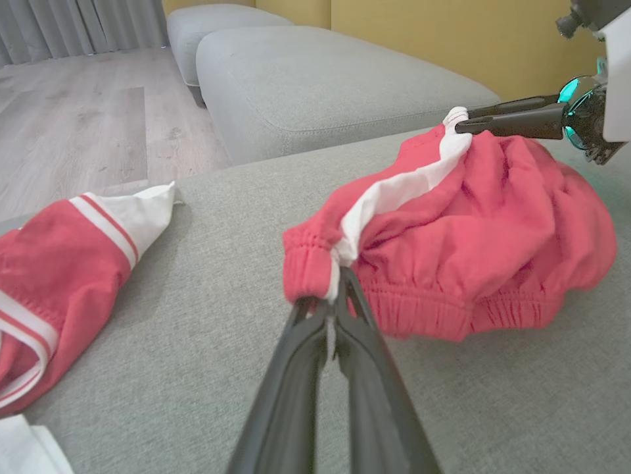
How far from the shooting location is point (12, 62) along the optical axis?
8.466 feet

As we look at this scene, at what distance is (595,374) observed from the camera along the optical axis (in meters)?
0.16

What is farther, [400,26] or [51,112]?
[51,112]

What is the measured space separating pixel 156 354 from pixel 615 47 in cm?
33.8

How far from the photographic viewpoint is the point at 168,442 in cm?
14.5

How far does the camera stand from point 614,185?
300 millimetres

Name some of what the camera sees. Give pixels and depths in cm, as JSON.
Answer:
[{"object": "mustard-yellow wall", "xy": [434, 27], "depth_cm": 89.6}, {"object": "smaller seat", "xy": [217, 20], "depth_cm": 155.8}, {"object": "grey upholstered bench", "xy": [316, 79], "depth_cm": 67.5}]

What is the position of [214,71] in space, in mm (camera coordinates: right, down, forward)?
(-295, -487, 972)

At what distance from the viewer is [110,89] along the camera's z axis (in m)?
1.91

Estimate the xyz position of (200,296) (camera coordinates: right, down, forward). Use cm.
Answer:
(-7.4, 3.9, 20.9)

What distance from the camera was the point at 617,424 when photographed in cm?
14.4

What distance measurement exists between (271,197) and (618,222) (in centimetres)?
30.2

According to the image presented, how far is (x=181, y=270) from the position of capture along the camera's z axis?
0.747ft

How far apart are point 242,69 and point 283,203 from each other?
2.207 ft

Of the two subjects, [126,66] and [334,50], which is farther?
[126,66]

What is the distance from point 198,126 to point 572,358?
1.55 meters

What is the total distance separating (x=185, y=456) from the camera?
0.459 ft

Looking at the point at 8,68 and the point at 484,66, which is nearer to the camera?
the point at 484,66
